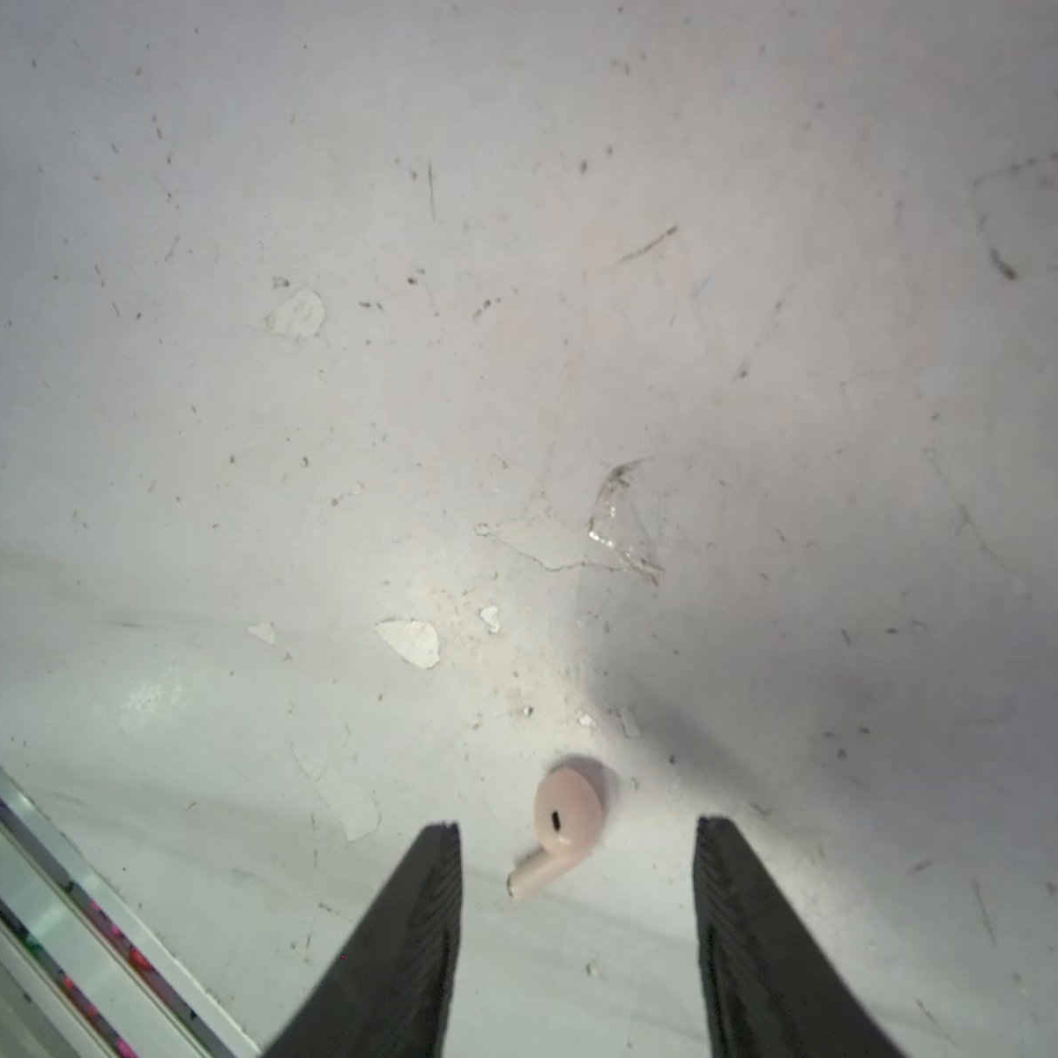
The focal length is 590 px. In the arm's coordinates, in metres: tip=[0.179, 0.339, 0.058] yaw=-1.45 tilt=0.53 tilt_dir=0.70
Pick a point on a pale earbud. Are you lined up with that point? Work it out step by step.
Pale earbud: pixel (566, 799)
Spot straight below the gripper: (630, 752)
Offset right in the image ≈ -0.013 m
Offset up in the image ≈ -0.010 m
Image right, in the arm's axes = (cos(yaw), sin(yaw)) = (cos(-1.45), sin(-1.45)) = (0.121, -0.993)
Image up, in the arm's axes = (-sin(yaw), cos(yaw)) = (0.993, 0.121)
Move = offset right × image right + offset up × image up = -0.013 × (0.121, -0.993) + (-0.010) × (0.993, 0.121) = (-0.012, 0.012) m
New position = tip + move = (0.179, 0.339) + (-0.012, 0.012) = (0.167, 0.351) m
Length of the move = √((-0.012)² + 0.012²) = 0.017 m
Lined up (within 0.02 m)? 0.017 < 0.02, so yes
